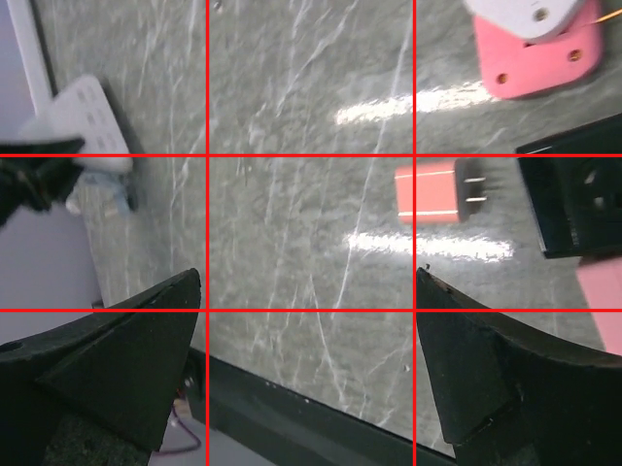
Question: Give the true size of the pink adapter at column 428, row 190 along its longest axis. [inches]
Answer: approximately 2.2 in

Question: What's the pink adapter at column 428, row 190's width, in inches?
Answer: approximately 1.6 in

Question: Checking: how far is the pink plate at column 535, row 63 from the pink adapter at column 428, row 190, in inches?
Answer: approximately 3.6 in

